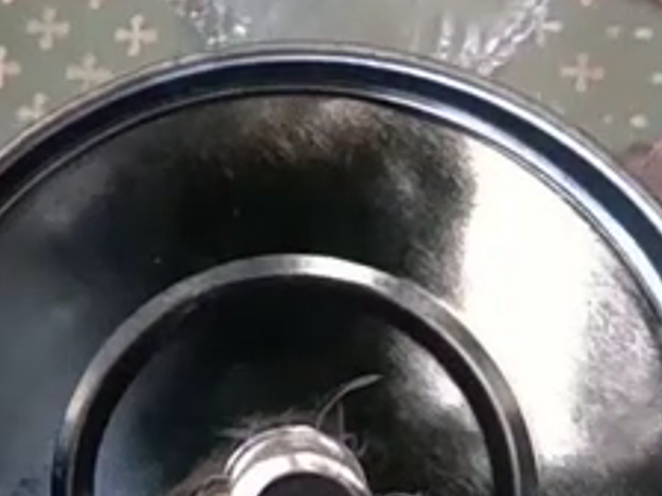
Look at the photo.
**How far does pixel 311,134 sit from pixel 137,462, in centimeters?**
3 centimeters.

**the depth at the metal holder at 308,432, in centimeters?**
8 centimeters.

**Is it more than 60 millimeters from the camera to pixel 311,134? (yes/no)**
Yes.

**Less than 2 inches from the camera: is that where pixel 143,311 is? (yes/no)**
No.

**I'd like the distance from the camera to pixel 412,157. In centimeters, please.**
8 centimeters.

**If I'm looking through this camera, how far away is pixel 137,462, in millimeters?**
81 millimeters.

